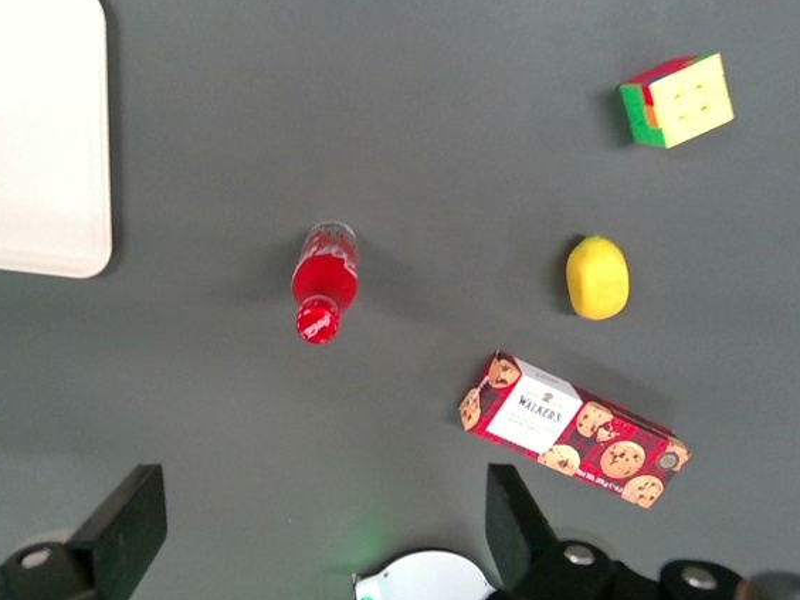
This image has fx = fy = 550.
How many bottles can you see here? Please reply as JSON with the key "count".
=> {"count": 1}
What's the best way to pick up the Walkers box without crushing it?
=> Grip gently across its narrow sides.
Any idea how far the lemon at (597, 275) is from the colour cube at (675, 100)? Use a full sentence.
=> The distance from the lemon at (597, 275) to the colour cube at (675, 100) is 6.2 in.
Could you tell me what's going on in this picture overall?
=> A gripper is looking down at a grey surface with a few objects spread across it. There is a red Coca-Cola bottle, a yellow lemon-like fruit, a puzzle cube and a red Walkers cookie box. Part of a white tray shows in the upper left corner.
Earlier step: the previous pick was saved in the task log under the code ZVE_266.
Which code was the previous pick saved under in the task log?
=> The previous pick was saved under the code ZVE_266.
